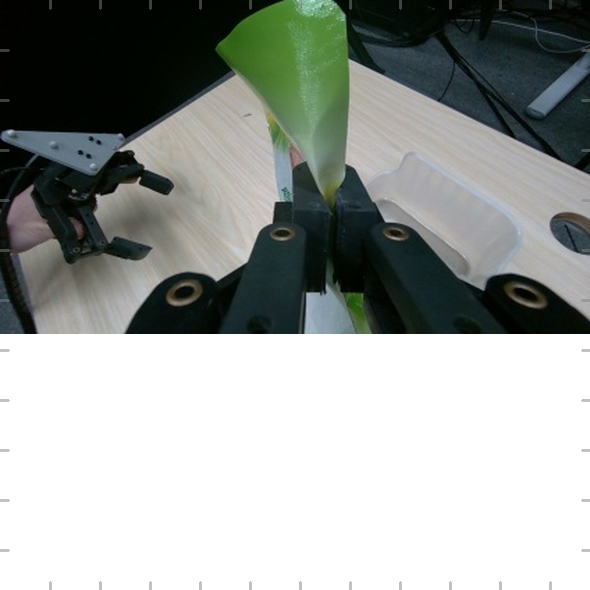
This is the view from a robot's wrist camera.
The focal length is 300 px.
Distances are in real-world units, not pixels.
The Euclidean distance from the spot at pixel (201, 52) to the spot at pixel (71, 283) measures 51 cm.
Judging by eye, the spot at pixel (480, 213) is 28 cm from the camera.
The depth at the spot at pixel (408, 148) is 42 cm.
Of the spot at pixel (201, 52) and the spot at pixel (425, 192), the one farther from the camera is the spot at pixel (201, 52).
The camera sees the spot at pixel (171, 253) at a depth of 38 cm.
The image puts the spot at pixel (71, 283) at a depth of 38 cm.
